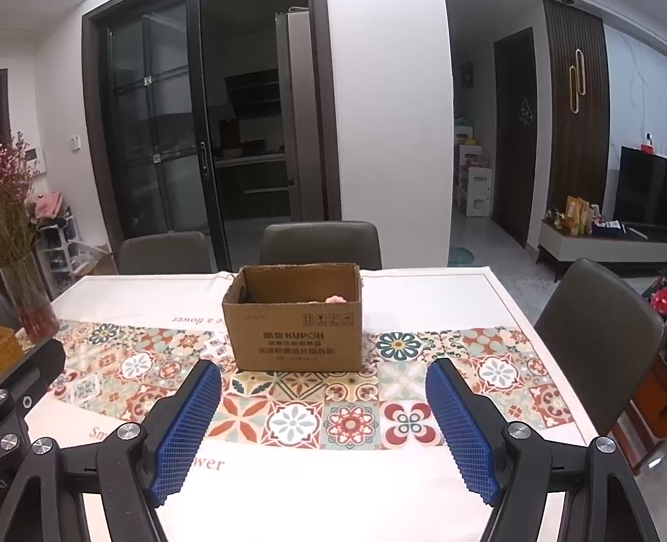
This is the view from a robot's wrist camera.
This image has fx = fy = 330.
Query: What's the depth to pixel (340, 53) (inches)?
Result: Approximately 53.6 in
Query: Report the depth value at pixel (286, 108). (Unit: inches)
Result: Approximately 68.6 in
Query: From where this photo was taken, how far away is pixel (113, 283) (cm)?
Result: Approximately 96.3 cm
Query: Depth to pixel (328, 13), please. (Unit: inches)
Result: Approximately 49.9 in
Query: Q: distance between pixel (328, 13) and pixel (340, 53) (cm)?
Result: Approximately 23.6 cm
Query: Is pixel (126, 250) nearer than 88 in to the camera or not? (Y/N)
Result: Y
